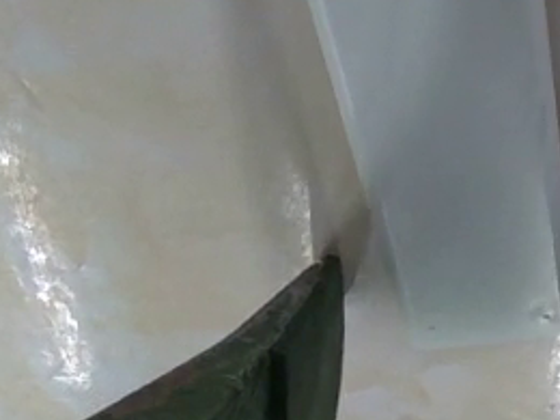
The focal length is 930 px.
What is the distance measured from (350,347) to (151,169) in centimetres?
4.8

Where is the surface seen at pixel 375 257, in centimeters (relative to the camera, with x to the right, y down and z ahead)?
(1.6, 0.7, 14.8)

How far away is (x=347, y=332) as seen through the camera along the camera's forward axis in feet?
0.531

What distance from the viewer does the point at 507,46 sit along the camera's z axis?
113 millimetres

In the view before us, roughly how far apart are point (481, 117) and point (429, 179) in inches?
0.53

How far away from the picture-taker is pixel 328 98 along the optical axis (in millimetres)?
129

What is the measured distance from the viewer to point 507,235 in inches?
5.36

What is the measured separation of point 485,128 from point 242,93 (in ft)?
0.111

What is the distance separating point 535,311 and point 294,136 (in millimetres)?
49

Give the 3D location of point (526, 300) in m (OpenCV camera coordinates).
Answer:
(0.039, 0.015, 0.145)

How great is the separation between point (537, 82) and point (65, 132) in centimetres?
6.7

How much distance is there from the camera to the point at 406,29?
0.114m

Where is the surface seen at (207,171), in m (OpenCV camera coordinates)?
(-0.010, -0.006, 0.142)

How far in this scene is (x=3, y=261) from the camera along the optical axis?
0.531ft

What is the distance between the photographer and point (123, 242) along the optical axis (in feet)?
0.508

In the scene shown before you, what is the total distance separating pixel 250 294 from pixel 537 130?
0.190 ft

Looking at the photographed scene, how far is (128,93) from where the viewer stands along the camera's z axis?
0.441 ft

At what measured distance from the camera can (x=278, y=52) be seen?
0.411ft
